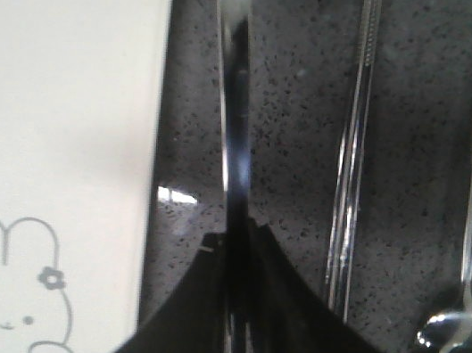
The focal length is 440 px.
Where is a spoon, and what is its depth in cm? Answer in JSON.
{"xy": [452, 340], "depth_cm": 20.9}
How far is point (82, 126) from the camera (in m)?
0.187
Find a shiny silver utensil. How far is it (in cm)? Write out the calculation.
Position in the image: (350, 168)
Opposite edges: (340, 140), (363, 142)
Size in the image = sqrt((363 - 340)^2 + (142 - 140)^2) = 23 px
True size: about 1.0 cm
Distance = focal length * true size / size in the image = 440 * 1.0 / 23 = 19.1 cm
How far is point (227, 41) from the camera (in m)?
0.089
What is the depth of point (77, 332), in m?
0.202
